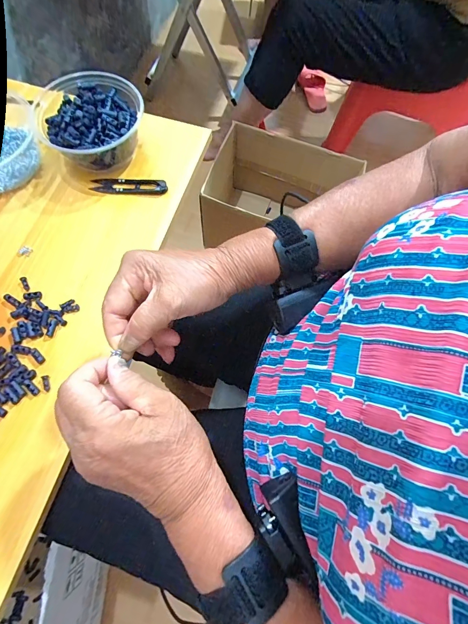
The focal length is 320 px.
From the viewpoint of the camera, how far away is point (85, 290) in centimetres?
38.0

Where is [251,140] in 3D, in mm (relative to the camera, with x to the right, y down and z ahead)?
(47, -447, 838)

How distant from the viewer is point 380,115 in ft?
3.031

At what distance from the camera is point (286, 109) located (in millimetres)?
1172

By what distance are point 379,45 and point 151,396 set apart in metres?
0.921

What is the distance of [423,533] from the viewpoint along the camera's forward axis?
0.133 metres

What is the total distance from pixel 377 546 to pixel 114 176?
0.466m

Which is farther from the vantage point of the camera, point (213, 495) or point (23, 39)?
point (23, 39)

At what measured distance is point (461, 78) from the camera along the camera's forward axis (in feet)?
2.524

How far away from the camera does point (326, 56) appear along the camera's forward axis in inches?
30.21

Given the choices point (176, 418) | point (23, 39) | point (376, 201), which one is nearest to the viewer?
point (176, 418)

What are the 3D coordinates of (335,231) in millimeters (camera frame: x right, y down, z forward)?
(85, -67, 271)

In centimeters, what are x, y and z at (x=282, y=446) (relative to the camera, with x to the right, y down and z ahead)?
(3.8, 10.7, 25.6)

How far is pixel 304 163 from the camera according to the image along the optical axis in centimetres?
84.0

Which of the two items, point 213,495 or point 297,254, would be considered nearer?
point 213,495

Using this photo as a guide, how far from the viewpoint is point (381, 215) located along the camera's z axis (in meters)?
0.267

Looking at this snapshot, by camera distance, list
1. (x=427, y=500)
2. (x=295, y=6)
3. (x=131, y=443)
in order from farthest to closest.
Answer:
(x=295, y=6) → (x=131, y=443) → (x=427, y=500)

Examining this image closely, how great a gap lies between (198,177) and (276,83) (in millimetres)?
334

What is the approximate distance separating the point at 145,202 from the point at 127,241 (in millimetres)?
59

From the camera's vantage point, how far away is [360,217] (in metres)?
0.268

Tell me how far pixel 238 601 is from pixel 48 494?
228 millimetres

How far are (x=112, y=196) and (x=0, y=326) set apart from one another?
0.676ft
